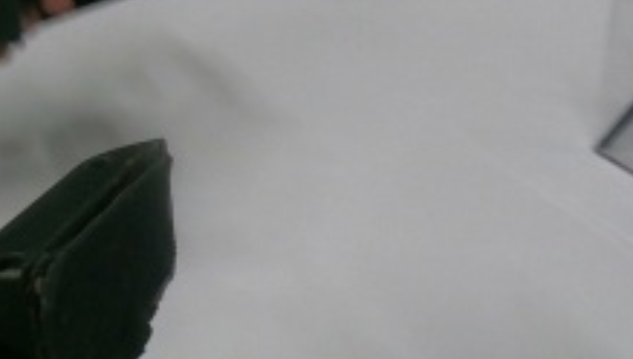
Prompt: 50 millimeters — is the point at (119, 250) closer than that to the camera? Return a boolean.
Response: false

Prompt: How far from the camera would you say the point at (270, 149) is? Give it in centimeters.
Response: 37.1 centimeters

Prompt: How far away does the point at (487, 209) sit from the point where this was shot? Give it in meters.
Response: 0.308 meters

